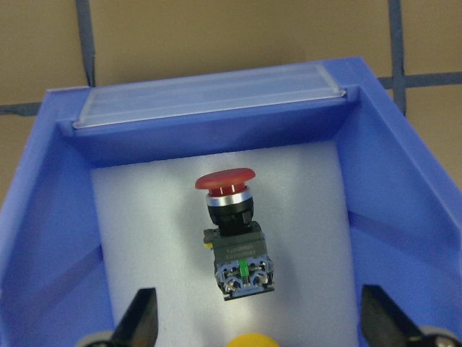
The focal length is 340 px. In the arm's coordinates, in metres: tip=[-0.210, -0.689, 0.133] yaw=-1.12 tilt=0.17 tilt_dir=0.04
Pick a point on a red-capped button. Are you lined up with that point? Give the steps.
Red-capped button: at (227, 182)
Where the gripper would land: (247, 271)
Offset right in the image ≈ -0.011 m
Offset up in the image ≈ 0.055 m
Image right, in the arm's axes = (cos(yaw), sin(yaw)) = (cos(-1.12), sin(-1.12)) = (0.436, -0.900)
Image up, in the arm's axes = (-sin(yaw), cos(yaw)) = (0.900, 0.436)
Move = offset right × image right + offset up × image up = -0.011 × (0.436, -0.900) + 0.055 × (0.900, 0.436) = (0.045, 0.034) m
New position = tip + move = (-0.210, -0.689) + (0.045, 0.034) = (-0.165, -0.655) m
Length of the move = √(0.045² + 0.034²) = 0.056 m
Lined up (within 0.02 m)? 0.056 ≥ 0.02, so no
